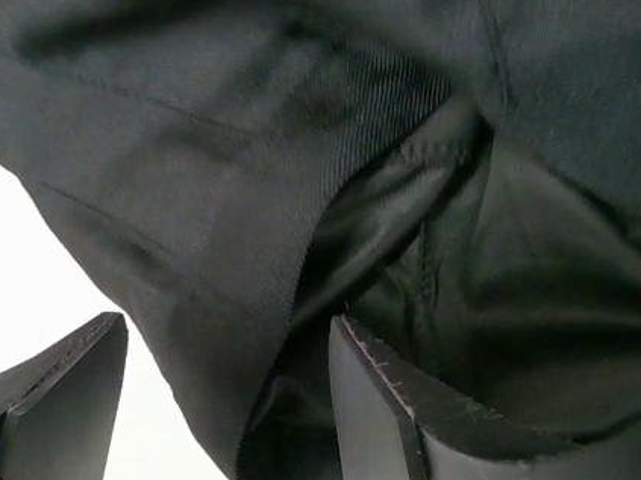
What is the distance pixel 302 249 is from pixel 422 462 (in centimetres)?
9.2

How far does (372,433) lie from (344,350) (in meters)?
0.027

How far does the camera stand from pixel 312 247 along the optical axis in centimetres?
16.8

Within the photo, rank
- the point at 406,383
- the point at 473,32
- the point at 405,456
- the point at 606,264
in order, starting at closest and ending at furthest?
the point at 405,456
the point at 406,383
the point at 473,32
the point at 606,264

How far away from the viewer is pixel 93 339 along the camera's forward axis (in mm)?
118

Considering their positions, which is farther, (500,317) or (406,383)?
(500,317)

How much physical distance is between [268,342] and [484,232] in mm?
65

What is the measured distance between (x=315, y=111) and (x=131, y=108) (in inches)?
2.27

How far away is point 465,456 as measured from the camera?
62mm

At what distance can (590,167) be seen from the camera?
0.465ft

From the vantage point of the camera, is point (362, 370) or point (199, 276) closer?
point (362, 370)

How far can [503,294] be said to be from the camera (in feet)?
0.553

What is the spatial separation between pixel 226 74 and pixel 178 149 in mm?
27

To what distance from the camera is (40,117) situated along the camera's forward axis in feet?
0.609

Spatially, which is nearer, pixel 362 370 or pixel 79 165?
pixel 362 370

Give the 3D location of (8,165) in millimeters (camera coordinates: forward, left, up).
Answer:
(195, 108, 26)

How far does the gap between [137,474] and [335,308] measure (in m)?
0.131

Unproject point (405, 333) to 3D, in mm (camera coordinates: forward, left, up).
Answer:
(177, -24, -28)

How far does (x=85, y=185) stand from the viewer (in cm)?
18.3

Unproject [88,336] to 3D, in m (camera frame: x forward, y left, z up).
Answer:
(0.118, 0.048, -0.020)

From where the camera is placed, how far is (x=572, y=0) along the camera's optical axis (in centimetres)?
12.0

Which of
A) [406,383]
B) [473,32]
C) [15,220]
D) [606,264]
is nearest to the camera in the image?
[406,383]

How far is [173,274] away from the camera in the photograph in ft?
0.583
